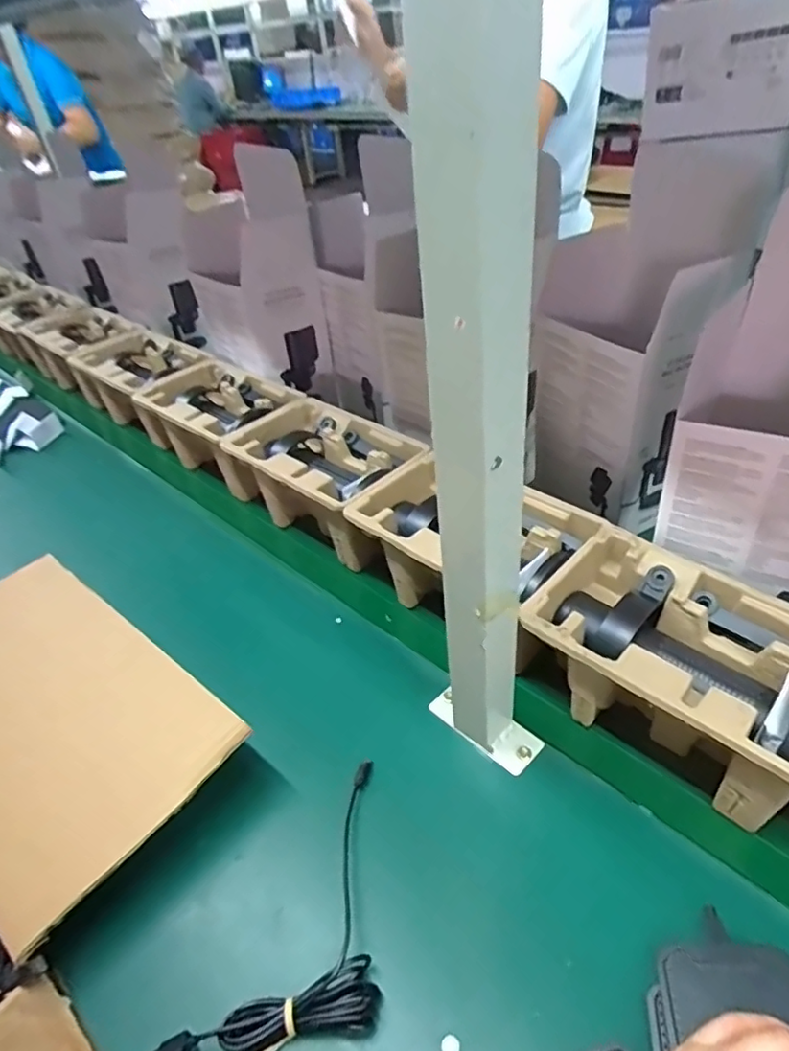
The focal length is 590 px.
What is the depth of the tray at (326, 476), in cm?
73.2
